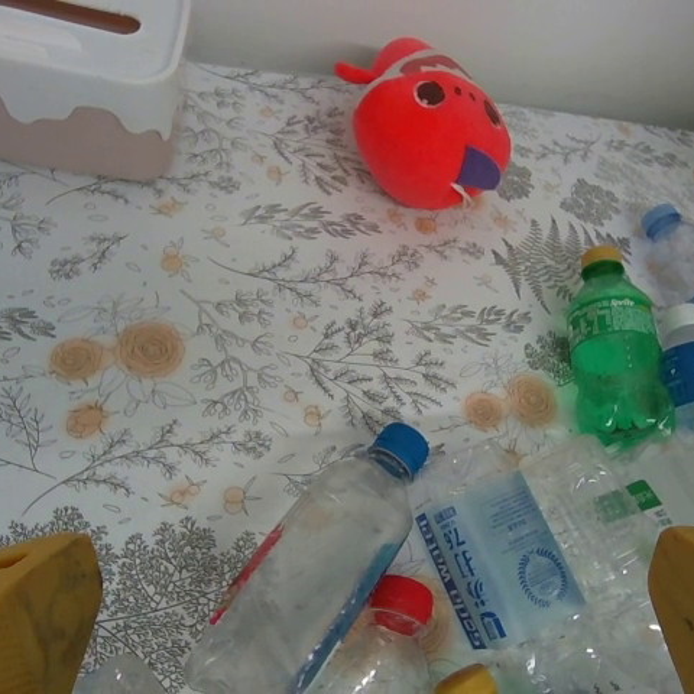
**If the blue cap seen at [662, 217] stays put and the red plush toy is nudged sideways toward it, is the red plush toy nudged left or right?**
Right.

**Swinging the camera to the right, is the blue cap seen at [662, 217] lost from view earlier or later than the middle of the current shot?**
Later.

